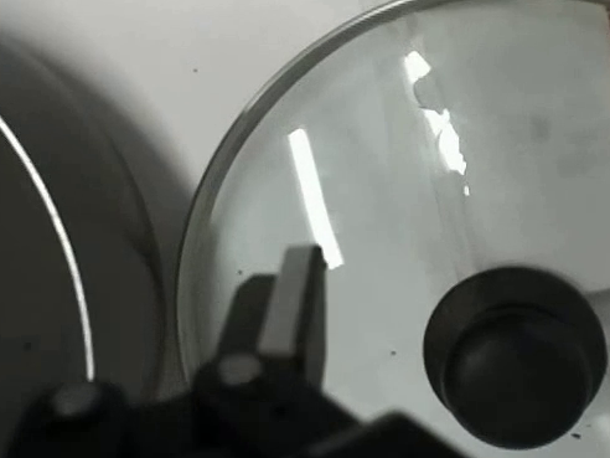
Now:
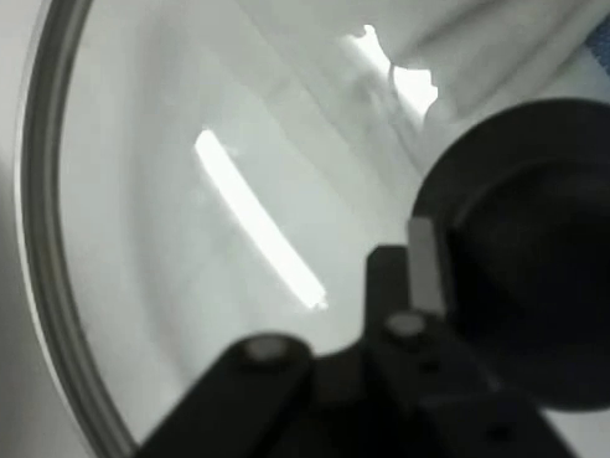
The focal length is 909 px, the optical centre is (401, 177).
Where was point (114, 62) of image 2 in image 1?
[325, 213]
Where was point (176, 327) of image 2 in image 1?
hidden
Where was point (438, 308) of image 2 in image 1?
on the gripper
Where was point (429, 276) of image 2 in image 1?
on the gripper
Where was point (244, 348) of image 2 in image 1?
on the gripper
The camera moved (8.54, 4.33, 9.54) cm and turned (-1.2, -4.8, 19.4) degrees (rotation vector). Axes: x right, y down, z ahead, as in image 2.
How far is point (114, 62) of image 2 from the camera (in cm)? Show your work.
Same point in image 1: (325, 213)
Lens distortion: small
Without the rotation = (325, 213) rotated by (1.2, 4.8, -19.4) degrees = (413, 205)
Shift in x = 413 - 114 = 299 px
Pixels from centre = 413 - 401 = 12 px
Depth = (focal length * move right - pixels from centre * move ahead) / shift = (909 * 8.54 - 12 * 9.54) / 299 = (7762.86 - 114.48) / 299 = 7648.38 / 299 = 25.6 cm
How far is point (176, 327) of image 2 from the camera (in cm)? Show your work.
Same point in image 1: hidden, so can't triangulate
Depth by eye: about 26.4 cm
